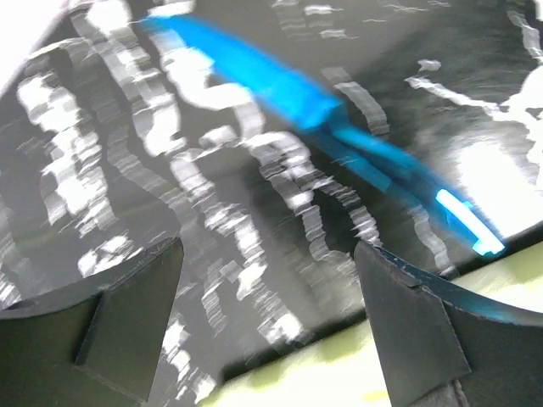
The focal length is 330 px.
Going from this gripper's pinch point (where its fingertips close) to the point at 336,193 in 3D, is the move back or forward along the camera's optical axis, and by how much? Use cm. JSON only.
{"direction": "forward", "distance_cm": 2.7}

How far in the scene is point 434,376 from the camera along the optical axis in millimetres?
81

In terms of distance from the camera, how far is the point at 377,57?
15.6 cm

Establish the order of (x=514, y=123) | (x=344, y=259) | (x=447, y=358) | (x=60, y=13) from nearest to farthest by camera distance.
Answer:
(x=447, y=358)
(x=514, y=123)
(x=344, y=259)
(x=60, y=13)

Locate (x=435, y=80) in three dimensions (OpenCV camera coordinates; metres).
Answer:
(0.075, -0.058, 0.151)

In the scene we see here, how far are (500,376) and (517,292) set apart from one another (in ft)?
0.333

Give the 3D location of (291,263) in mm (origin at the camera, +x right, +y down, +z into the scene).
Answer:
(11, 33, 193)

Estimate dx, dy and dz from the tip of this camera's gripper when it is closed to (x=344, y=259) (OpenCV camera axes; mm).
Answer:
(42, 10, 33)

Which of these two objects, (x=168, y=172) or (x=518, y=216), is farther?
(x=168, y=172)

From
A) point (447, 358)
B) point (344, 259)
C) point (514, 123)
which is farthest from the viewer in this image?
point (344, 259)

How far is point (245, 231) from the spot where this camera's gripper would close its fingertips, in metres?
0.051

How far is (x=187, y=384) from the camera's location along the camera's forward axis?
0.241m

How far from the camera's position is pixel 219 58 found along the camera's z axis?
0.593 ft

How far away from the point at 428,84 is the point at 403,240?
7.7 cm

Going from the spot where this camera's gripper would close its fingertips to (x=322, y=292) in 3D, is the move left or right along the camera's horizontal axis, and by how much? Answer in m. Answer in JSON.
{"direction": "right", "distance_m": 0.031}

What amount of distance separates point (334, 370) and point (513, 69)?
16.5cm

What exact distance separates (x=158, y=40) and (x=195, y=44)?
0.025 meters

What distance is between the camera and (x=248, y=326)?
213 mm

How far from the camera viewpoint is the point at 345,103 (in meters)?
0.165

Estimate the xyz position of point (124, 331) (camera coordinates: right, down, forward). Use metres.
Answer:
(-0.042, 0.035, 0.092)

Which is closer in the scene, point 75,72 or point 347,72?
point 347,72

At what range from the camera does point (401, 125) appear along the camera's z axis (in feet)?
0.522

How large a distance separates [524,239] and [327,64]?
0.125 metres

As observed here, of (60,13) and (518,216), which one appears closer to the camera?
(518,216)

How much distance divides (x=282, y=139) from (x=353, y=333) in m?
0.110

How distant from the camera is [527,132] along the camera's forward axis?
0.144 meters

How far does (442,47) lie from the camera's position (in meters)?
0.147
